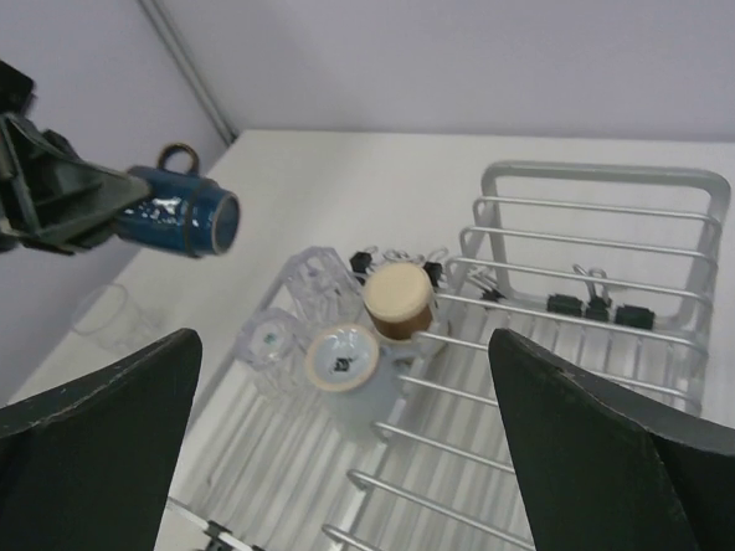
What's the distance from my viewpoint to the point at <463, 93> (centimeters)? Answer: Around 74.0 centimetres
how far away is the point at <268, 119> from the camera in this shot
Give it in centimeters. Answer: Around 97.5 centimetres
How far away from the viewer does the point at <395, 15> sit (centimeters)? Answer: Around 68.6 centimetres
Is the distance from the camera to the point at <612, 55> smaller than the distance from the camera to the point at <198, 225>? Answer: No
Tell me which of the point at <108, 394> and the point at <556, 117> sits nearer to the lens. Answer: The point at <108, 394>
